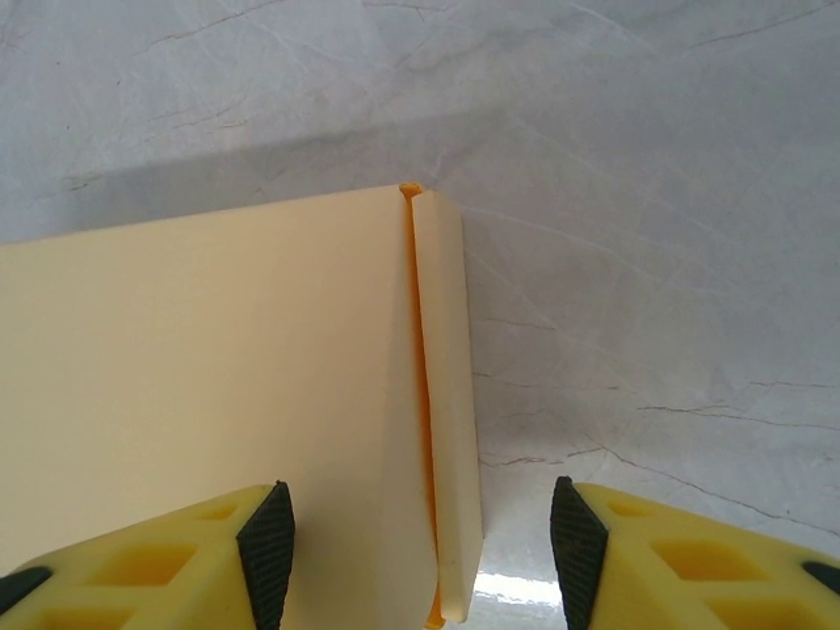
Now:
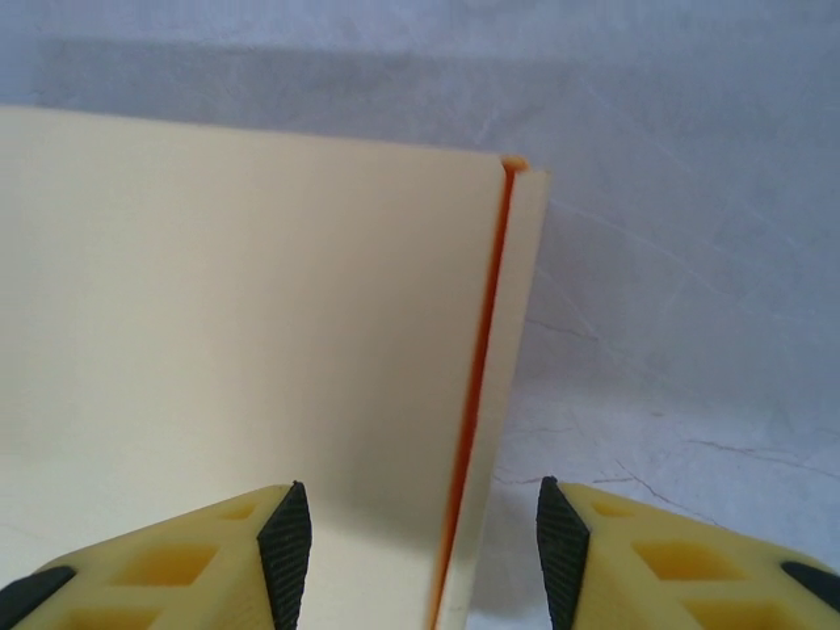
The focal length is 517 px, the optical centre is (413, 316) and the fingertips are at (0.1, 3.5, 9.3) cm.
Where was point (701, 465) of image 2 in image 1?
[658, 428]
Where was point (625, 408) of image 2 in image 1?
[586, 386]
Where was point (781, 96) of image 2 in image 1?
[673, 109]
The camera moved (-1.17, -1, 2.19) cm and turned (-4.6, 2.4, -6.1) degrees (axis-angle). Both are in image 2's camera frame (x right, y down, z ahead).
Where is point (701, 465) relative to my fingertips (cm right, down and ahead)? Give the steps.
Same point in image 1: (658, 428)
Lens distortion: small
With the camera's turn undone = (658, 428) rotated by (4.6, -2.4, 6.1) degrees = (618, 407)
Parallax in x = 618 - 701 = -83 px
Pixels from centre = 618 - 413 = 205 px
Depth = (focal length * move right - pixels from centre * move ahead) / parallax = (517 * (-1.17) - 205 * 2.19) / (-83) = (-604.89 - 448.95) / (-83) = -1053.84 / (-83) = 12.7 cm
Right of the camera = (x - centre x) * depth / focal length = (701 - 413) * 12.7 / 517 = 7.1 cm
Down from the camera = (y - centre y) * depth / focal length = (465 - 316) * 12.7 / 517 = 3.7 cm
Offset = (right, down, depth) - fingertips = (7.1, 3.7, 12.7) - (0.1, 3.5, 9.3) = (7.0, 0.2, 3.4) cm
Is that point where the fingertips would close? no
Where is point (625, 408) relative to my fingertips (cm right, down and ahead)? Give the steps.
Same point in image 1: (586, 386)
Lens distortion: small
With the camera's turn undone = (586, 386) rotated by (4.6, -2.4, 6.1) degrees = (555, 360)
Parallax in x = 555 - 625 = -70 px
Pixels from centre = 555 - 413 = 142 px
Depth = (focal length * move right - pixels from centre * move ahead) / parallax = (517 * (-1.17) - 142 * 2.19) / (-70) = (-604.89 - 310.98) / (-70) = -915.87 / (-70) = 13.1 cm
Right of the camera = (x - centre x) * depth / focal length = (625 - 413) * 13.1 / 517 = 5.4 cm
Down from the camera = (y - centre y) * depth / focal length = (408 - 316) * 13.1 / 517 = 2.3 cm
Offset = (right, down, depth) - fingertips = (5.4, 2.3, 13.1) - (0.1, 3.5, 9.3) = (5.3, -1.2, 3.8) cm
Is that point where the fingertips would close? no
